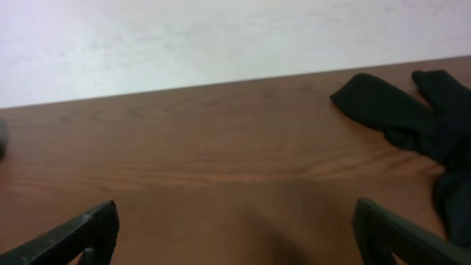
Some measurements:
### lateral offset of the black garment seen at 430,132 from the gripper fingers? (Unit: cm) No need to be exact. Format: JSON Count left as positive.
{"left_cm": -27}

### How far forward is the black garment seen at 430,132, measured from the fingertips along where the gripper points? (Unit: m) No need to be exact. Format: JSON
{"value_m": 0.23}

